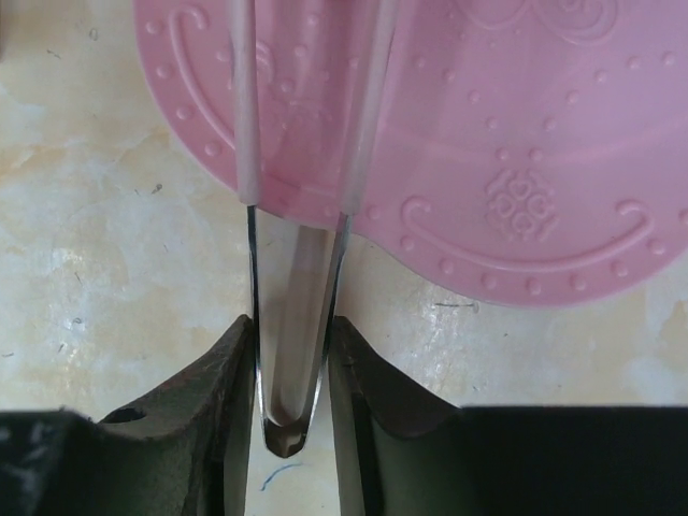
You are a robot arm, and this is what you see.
Pixel (328,473) appears at a camera distance of 165 mm.
Pixel (634,143) appears at a camera distance of 145 mm.
Pixel (452,364) appears at a camera distance of 160 mm.
Pixel (13,335) appears at a camera distance of 154 mm.
